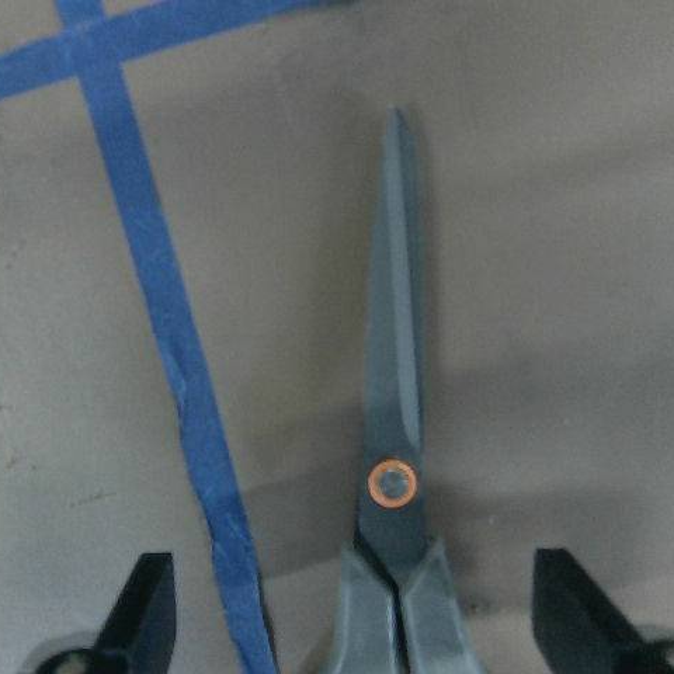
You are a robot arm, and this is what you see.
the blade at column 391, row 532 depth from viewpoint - 15.0 centimetres.
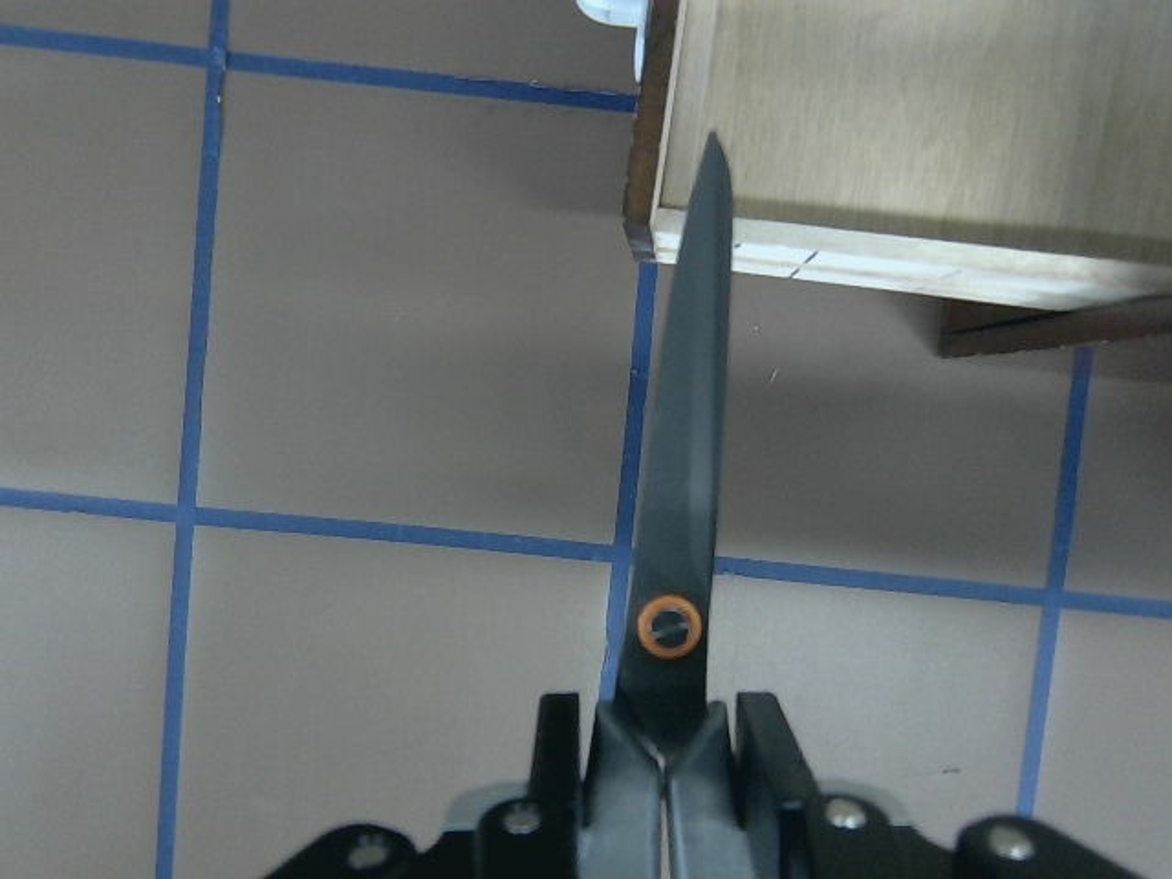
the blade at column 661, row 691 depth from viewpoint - 14.0 centimetres.
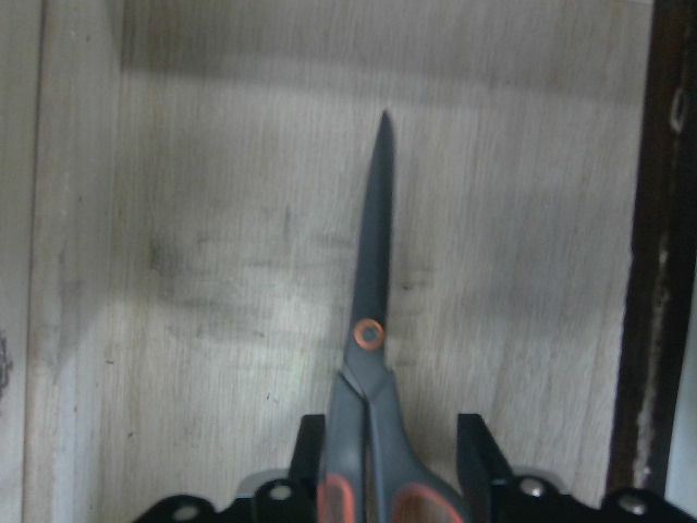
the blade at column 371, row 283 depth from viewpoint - 19.4 centimetres.
